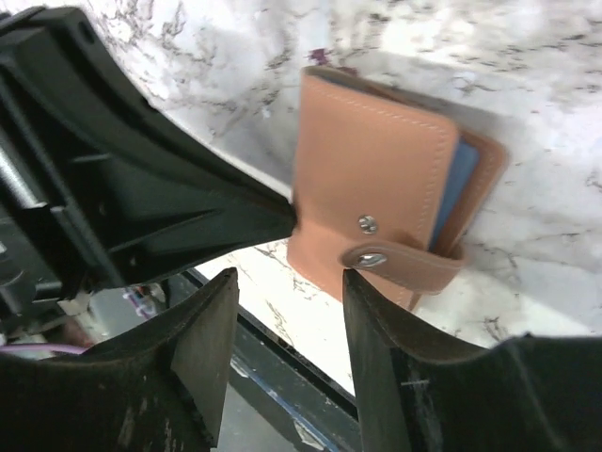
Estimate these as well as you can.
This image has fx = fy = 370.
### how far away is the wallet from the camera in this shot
Approx. 13.2 cm

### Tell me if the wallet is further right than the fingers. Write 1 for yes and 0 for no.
1

